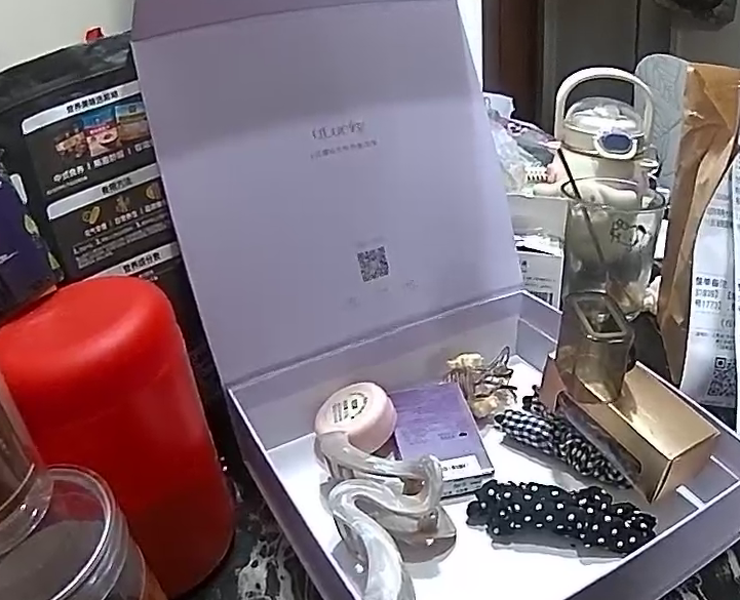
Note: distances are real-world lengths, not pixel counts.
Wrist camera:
Operator: Report the point-to-point distance between pixel (397, 341) and pixel (468, 213). Answer in a sentence.
Robot: Measured in 3D, the distance from pixel (397, 341) to pixel (468, 213) is 100 mm.
Operator: what is distance of pixel (169, 211) to the camera
Answer in a sentence.
Robot: As far as I can tell, pixel (169, 211) is 353 mm from the camera.
Operator: is the camera less than 100 mm away from pixel (21, 328)
Robot: no
Operator: which of pixel (143, 437) and pixel (417, 91) does the camera see from farther away
Answer in a sentence.
Robot: As for pixel (143, 437) and pixel (417, 91), the farther away is pixel (417, 91).
